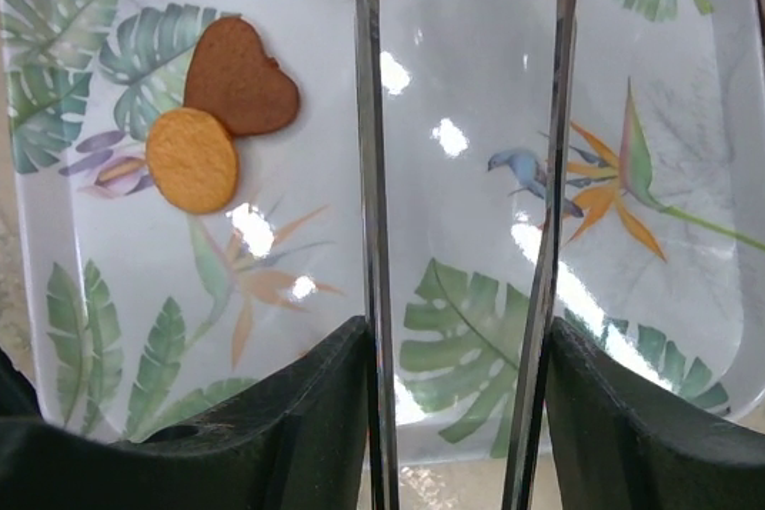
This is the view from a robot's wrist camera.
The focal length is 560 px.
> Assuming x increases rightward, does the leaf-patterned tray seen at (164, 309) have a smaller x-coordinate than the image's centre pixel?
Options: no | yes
yes
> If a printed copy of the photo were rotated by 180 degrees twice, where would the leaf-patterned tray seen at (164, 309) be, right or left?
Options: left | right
left
